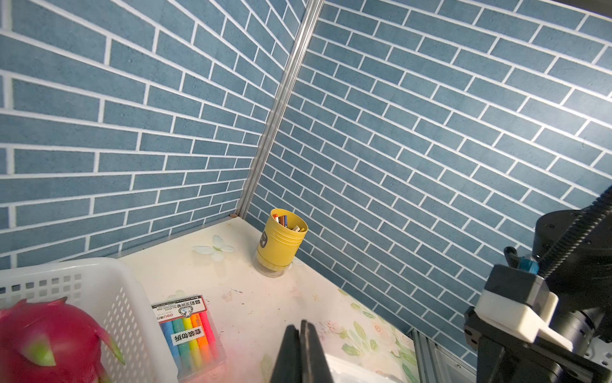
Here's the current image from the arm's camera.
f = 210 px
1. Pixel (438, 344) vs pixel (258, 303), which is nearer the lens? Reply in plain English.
pixel (258, 303)
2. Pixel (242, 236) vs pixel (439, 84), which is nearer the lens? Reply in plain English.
pixel (439, 84)
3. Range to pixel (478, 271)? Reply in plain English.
It's about 59.1 centimeters away.
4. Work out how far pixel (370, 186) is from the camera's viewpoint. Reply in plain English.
It's roughly 66.1 centimeters from the lens.
